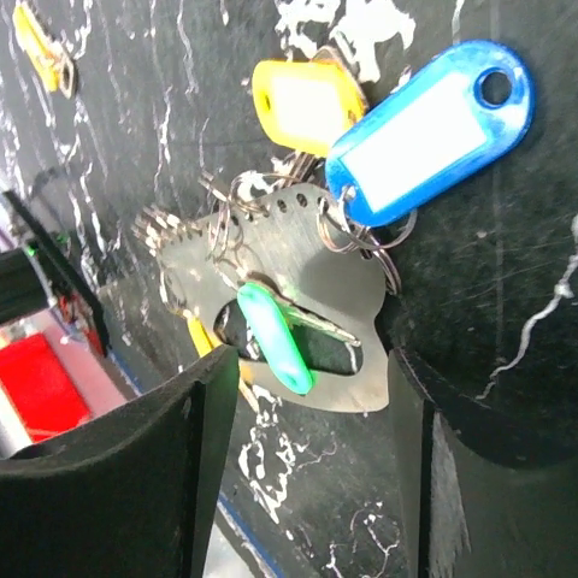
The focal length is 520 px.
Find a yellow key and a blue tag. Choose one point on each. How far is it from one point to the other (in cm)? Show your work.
Yellow key: at (306, 95), depth ≈ 12.7 cm
Blue tag: at (437, 131), depth ≈ 10.2 cm
Offset across the image ≈ 3.2 cm
Depth offset = 12.7 - 10.2 = 2.5 cm
Distance = √(offset across the image² + depth offset²) = √(3.2² + 2.5²) = 4.1 cm
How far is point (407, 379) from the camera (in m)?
0.11
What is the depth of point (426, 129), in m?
0.10
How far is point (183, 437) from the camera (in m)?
0.09
